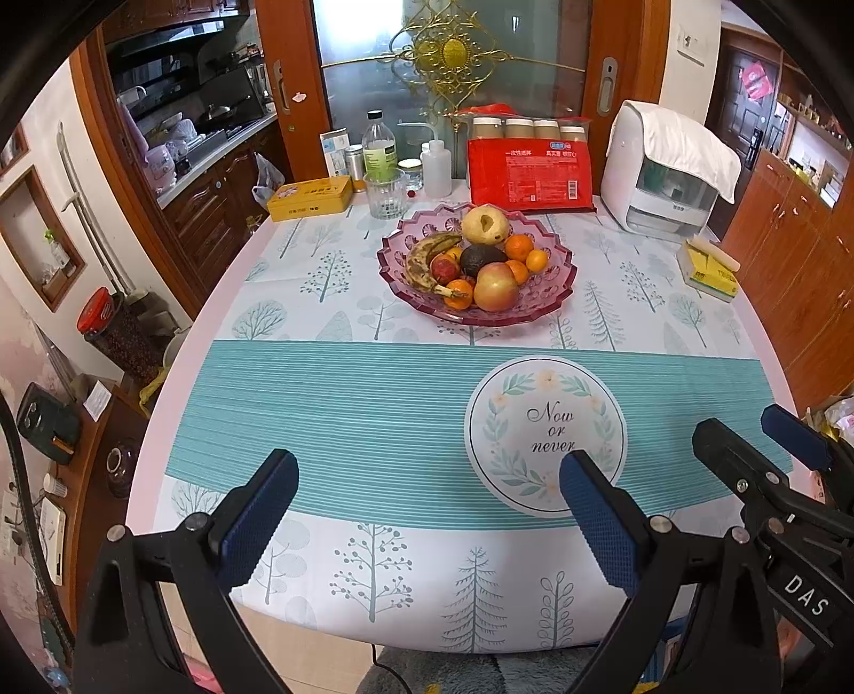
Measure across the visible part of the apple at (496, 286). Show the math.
True size ~ 5.7 cm
Endpoints: (474, 286), (518, 286)
Size in the image = 518 - 474 = 44 px
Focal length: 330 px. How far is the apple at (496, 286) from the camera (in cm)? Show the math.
Depth = focal length * true size / size in the image = 330 * 5.7 / 44 = 42.8 cm
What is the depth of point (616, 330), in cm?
43.4
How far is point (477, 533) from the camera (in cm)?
29.7
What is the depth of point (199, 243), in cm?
118.8
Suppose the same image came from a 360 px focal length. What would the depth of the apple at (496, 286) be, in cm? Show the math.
Depth = focal length * true size / size in the image = 360 * 5.7 / 44 = 46.6 cm
